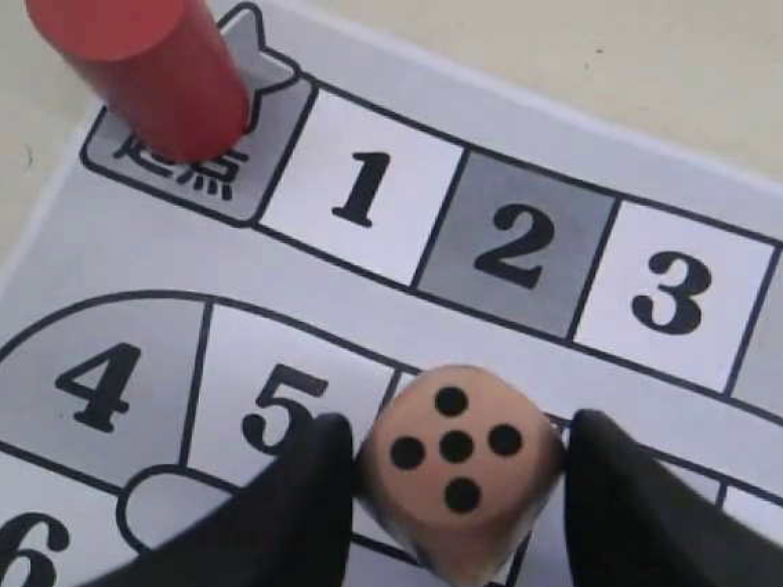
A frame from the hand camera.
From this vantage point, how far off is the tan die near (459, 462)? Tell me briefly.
The distance from the camera to the tan die near (459, 462) is 10.5 centimeters.
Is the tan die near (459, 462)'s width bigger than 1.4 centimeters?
yep
